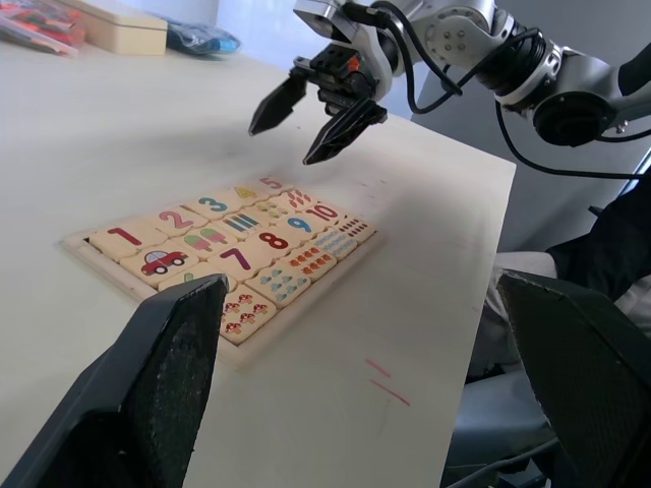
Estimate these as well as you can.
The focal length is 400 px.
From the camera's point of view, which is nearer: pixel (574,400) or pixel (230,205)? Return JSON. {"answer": "pixel (574,400)"}
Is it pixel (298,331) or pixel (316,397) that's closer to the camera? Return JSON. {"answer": "pixel (316,397)"}
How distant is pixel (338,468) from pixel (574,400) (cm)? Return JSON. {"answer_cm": 10.9}
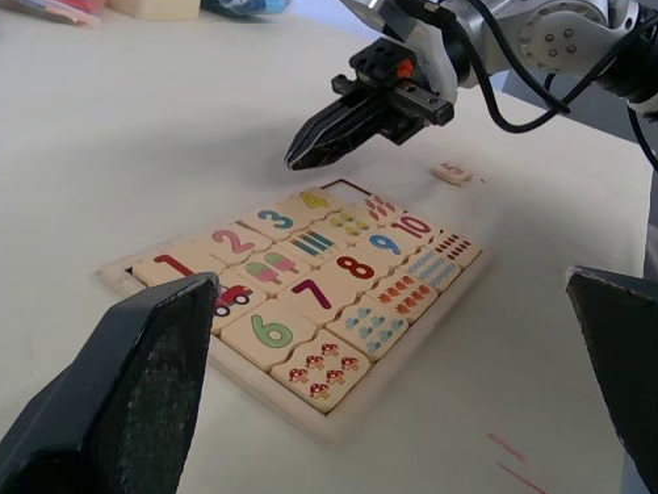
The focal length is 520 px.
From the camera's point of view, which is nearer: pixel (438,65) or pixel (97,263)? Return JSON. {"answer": "pixel (97,263)"}
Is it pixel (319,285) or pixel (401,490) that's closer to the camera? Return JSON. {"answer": "pixel (401,490)"}
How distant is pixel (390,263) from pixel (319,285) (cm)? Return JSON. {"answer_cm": 5.2}
